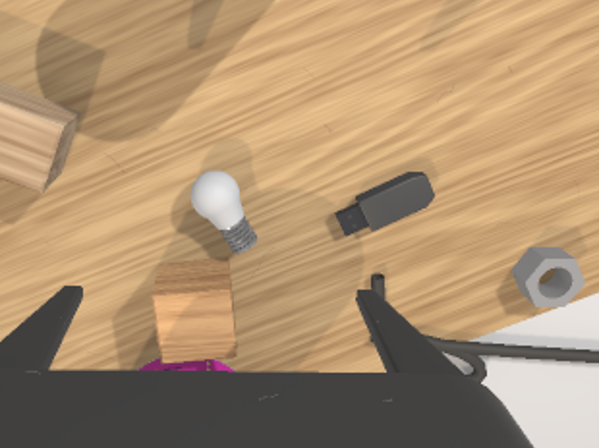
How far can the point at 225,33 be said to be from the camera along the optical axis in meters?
0.233

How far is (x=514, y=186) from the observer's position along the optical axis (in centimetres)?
28.1

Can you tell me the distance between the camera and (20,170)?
0.211m

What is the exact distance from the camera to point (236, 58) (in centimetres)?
23.8

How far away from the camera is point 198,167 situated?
254 millimetres

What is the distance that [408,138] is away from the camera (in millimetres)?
264

